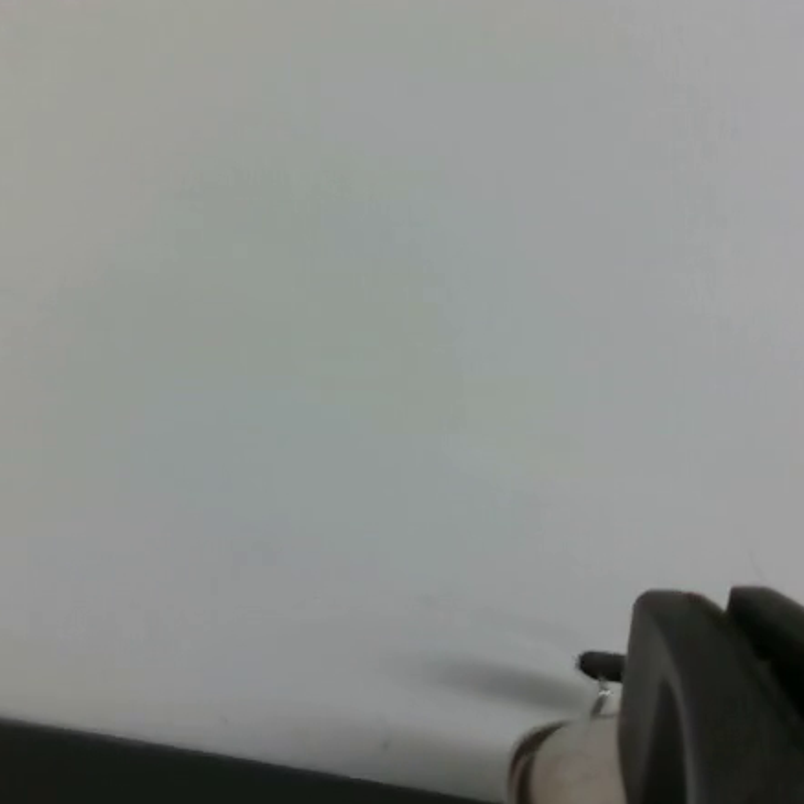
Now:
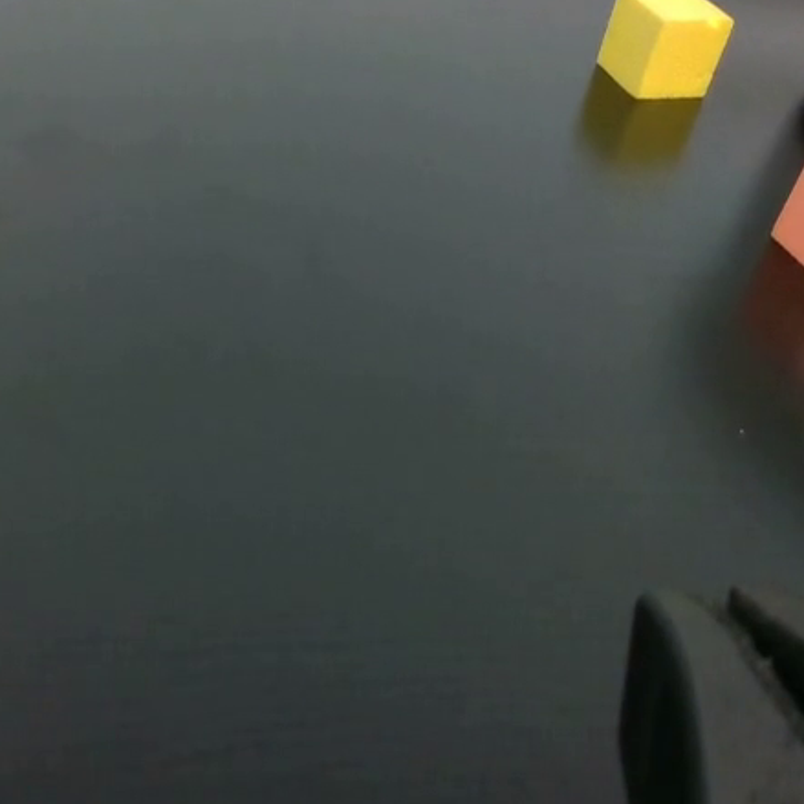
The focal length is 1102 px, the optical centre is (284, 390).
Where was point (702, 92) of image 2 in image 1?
out of view
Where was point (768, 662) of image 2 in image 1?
on the gripper
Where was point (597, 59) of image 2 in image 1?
out of view
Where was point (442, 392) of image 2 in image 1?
out of view
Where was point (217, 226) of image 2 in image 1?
out of view
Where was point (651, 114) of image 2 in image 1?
out of view
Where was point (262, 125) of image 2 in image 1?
out of view
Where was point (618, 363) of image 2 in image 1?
out of view
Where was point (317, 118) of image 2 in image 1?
out of view
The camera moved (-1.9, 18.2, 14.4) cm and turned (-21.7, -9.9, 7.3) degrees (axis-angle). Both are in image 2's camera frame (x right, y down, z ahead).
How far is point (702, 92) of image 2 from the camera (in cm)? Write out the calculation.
In image 1: out of view, so can't triangulate
Estimated depth ≈ 48.2 cm
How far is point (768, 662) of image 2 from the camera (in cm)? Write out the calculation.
In image 1: it moves with the camera, so can't triangulate
Estimated depth ≈ 9.3 cm
